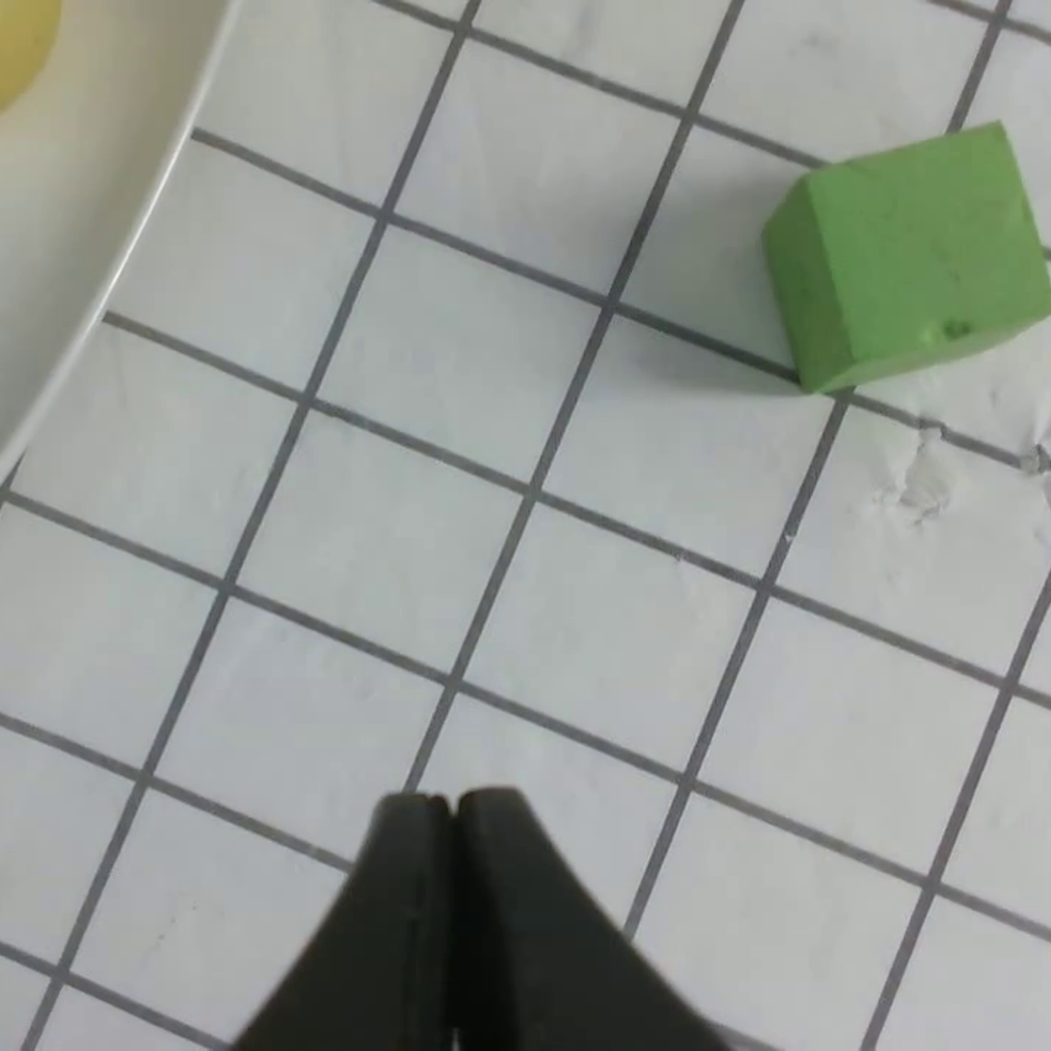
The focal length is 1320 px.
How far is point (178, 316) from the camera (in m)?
0.254
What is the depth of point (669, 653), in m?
0.243
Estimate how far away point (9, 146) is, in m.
0.257
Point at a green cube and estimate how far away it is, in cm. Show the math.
Pixel: (907, 257)
Edges: (775, 293), (1033, 224)
Size in the image = √((1033 - 775)² + (293 - 224)²) = 267 px
Physical size ≈ 4.4 cm
Depth = focal length × physical size / size in the image = 1320 × 4.4 / 267 = 21.8 cm
